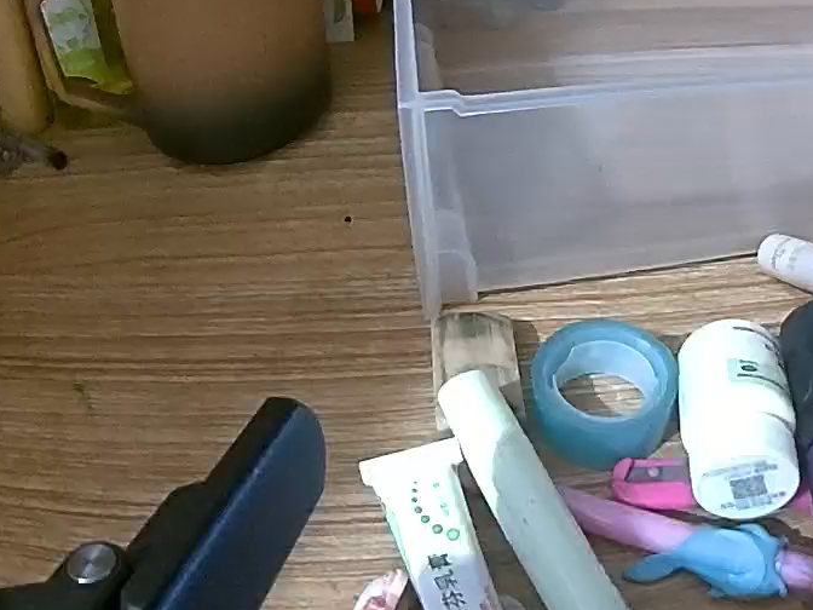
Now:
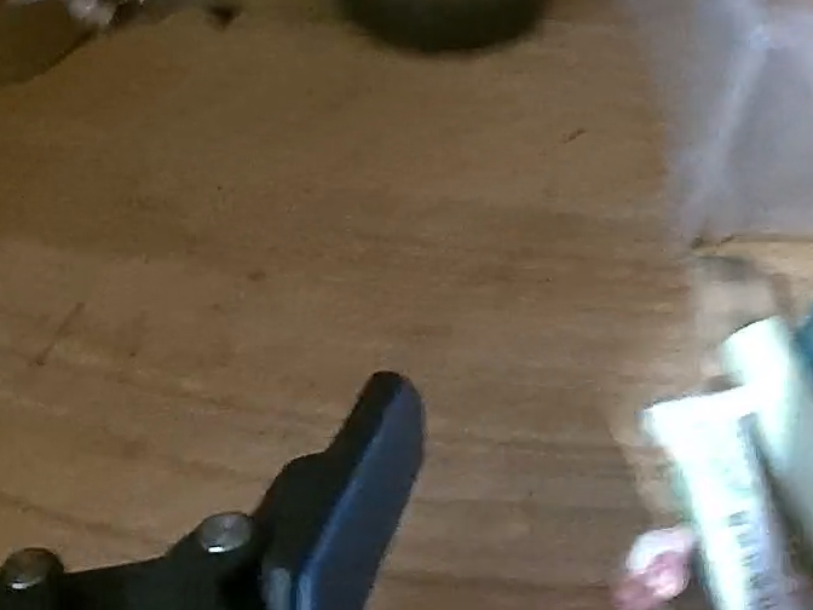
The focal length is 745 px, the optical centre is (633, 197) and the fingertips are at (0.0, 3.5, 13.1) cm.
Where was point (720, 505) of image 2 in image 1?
[422, 550]
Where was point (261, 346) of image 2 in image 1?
[86, 445]
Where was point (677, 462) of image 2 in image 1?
[388, 514]
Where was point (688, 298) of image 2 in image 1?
[432, 358]
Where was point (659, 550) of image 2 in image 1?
[372, 595]
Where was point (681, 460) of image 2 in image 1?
[390, 512]
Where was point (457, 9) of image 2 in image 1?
[241, 122]
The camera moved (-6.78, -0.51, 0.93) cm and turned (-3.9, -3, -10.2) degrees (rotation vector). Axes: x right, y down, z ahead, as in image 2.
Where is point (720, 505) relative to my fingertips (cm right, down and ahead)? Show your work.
Same point in image 1: (422, 550)
Lens distortion: too large to triangulate
Depth by eye ≈ 14.7 cm
Right of the camera ≈ 1.8 cm
Down from the camera ≈ 6.5 cm
From the fingertips = (right, down, depth) - fingertips = (1.8, 6.5, 14.7) - (0.0, 3.5, 13.1) = (1.8, 3.0, 1.6) cm
Is that point where the fingertips would close? no
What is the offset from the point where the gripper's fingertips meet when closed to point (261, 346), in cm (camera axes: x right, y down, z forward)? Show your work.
Same point in image 1: (86, 445)
Lens distortion: too large to triangulate
Depth by eye ≈ 16.7 cm
Right of the camera ≈ -9.3 cm
Down from the camera ≈ 3.7 cm
From the fingertips = (right, down, depth) - fingertips = (-9.3, 3.7, 16.7) - (0.0, 3.5, 13.1) = (-9.3, 0.2, 3.6) cm
Is that point where the fingertips would close? no
